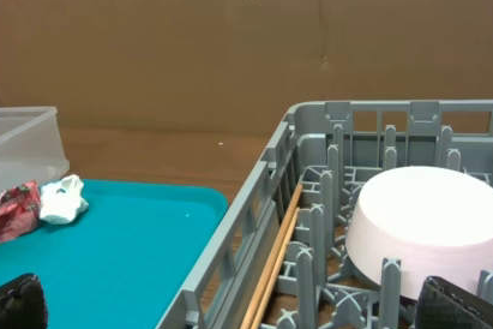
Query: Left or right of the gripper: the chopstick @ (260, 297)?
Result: right
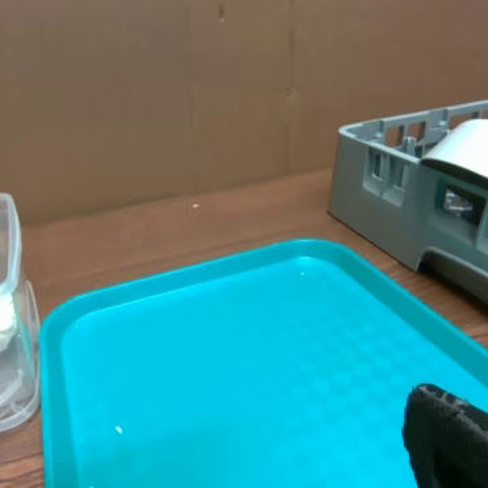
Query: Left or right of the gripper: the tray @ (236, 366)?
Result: right
